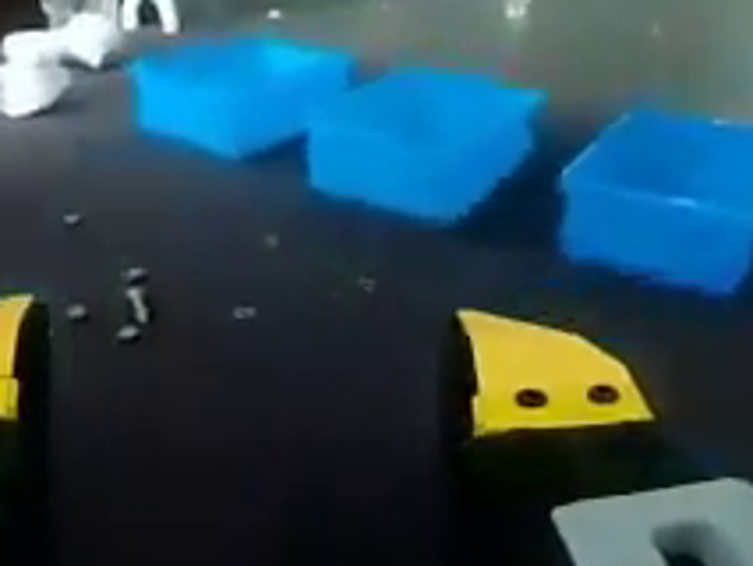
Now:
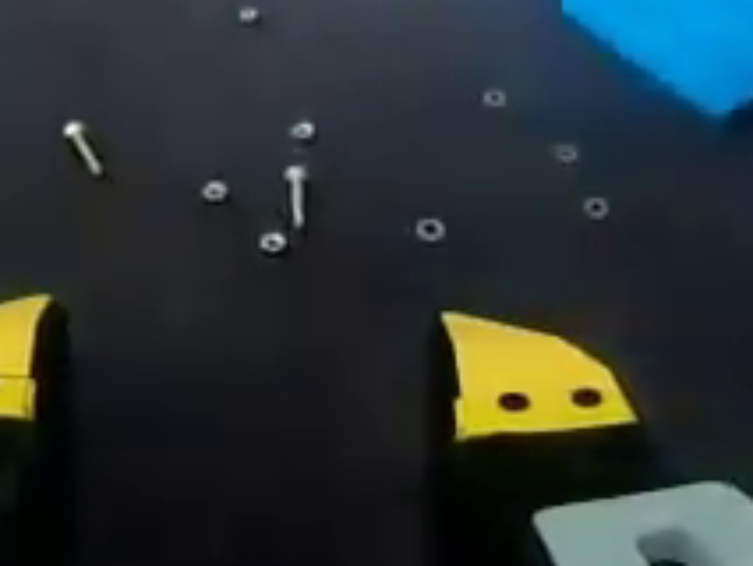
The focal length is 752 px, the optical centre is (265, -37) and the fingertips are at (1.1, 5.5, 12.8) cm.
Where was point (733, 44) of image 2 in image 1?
[455, 173]
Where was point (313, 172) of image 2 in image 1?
[148, 292]
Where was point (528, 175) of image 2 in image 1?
[310, 275]
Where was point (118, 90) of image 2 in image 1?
out of view
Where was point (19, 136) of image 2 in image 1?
out of view
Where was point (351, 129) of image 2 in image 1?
[170, 269]
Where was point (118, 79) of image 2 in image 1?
out of view
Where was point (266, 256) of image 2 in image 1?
[125, 342]
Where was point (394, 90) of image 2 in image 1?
[196, 246]
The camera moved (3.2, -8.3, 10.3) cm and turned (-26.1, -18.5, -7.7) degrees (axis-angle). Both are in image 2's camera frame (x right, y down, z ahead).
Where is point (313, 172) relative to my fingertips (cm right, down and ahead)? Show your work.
Same point in image 1: (148, 292)
Lens distortion: too large to triangulate
Depth ≈ 27.1 cm
Right of the camera ≈ 1.8 cm
Down from the camera ≈ 7.8 cm
Offset = (right, down, depth) - fingertips = (1.8, 7.8, 27.1) - (1.1, 5.5, 12.8) = (0.7, 2.3, 14.3) cm
If I closed now, would that point be between the fingertips? no
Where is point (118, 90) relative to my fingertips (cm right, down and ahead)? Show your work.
Same point in image 1: out of view, so can't triangulate
Depth ≈ 30.3 cm
Right of the camera ≈ -6.1 cm
Down from the camera ≈ 5.2 cm
Offset = (right, down, depth) - fingertips = (-6.1, 5.2, 30.3) - (1.1, 5.5, 12.8) = (-7.2, -0.3, 17.5) cm
If I closed now, would that point be between the fingertips? no
